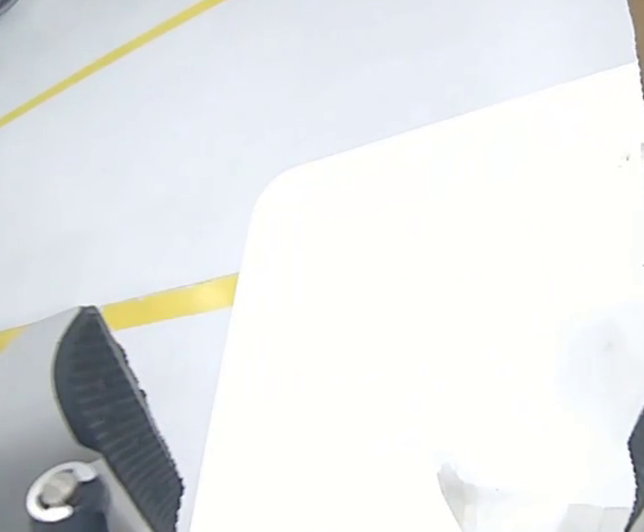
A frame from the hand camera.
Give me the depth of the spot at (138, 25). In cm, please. 269.2 centimeters from the camera.
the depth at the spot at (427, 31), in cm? Maybe 156.3 centimeters.
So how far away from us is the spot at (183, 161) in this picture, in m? I'd estimate 1.938 meters.
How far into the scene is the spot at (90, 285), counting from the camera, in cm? That's 190.0 centimeters.
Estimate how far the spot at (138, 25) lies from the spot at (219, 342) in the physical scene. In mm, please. roughly 1888 millimeters
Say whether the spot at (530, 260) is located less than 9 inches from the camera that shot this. no
